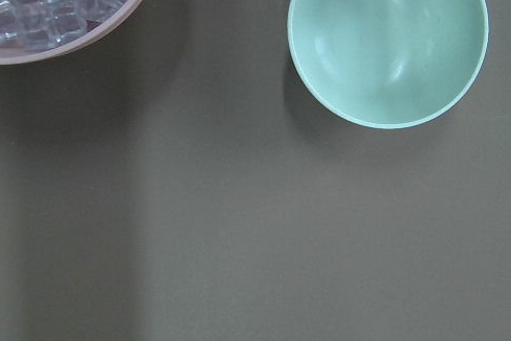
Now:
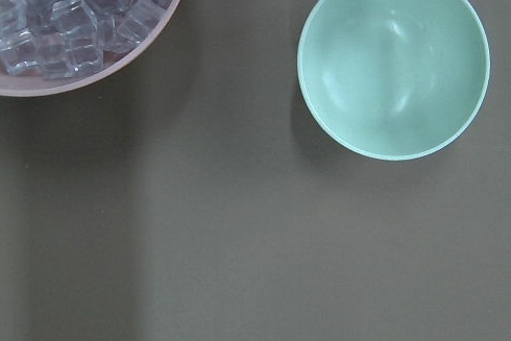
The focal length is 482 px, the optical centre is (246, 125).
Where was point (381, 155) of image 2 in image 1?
[377, 124]
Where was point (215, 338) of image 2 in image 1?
[210, 314]
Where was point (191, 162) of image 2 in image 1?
[181, 136]
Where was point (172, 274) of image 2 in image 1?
[165, 251]
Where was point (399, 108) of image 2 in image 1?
[396, 76]
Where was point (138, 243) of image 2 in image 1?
[129, 219]
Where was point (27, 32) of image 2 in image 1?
[6, 2]
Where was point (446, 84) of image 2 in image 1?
[444, 50]
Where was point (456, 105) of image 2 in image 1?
[453, 71]
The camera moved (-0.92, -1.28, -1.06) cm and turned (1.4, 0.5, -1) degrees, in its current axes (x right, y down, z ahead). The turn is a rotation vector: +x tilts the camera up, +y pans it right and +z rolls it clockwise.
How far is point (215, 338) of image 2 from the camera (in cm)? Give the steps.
Same point in image 1: (210, 314)
Lens distortion: small
With the camera's turn undone = (210, 314) rotated by (-1.4, -0.5, 1) degrees = (202, 327)
Shift in x = 202 − 215 = -13 px
Pixels from centre = 202 − 246 = -44 px
Depth = (focal length × move right − pixels from centre × move ahead) / shift = (482 × (-0.92) − (-44) × (-1.06)) / (-13) = (-443.44 − 46.64) / (-13) = -490.08 / (-13) = 37.7 cm
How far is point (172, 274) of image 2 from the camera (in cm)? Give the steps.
Same point in image 1: (165, 251)
Lens distortion: small
With the camera's turn undone = (165, 251) rotated by (-1.4, -0.5, 1) degrees = (158, 262)
Shift in x = 158 − 172 = -14 px
Pixels from centre = 158 − 246 = -88 px
Depth = (focal length × move right − pixels from centre × move ahead) / shift = (482 × (-0.92) − (-88) × (-1.06)) / (-14) = (-443.44 − 93.28) / (-14) = -536.72 / (-14) = 38.3 cm
